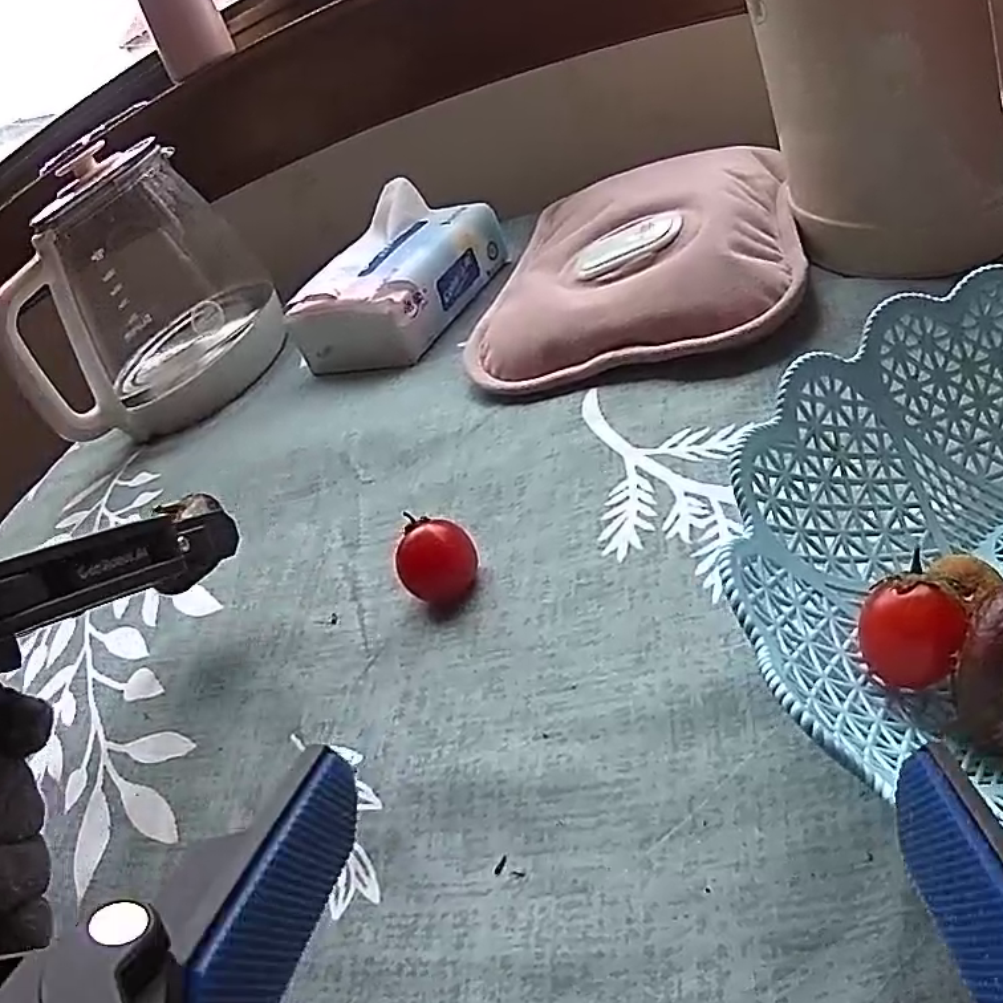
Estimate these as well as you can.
**How wide must the gripper open to fit around the tomato at <439, 561>, in cm?**
approximately 3.1 cm

**The blue basket at <993, 417> is how far from the camera, in cm?**
approximately 24.8 cm

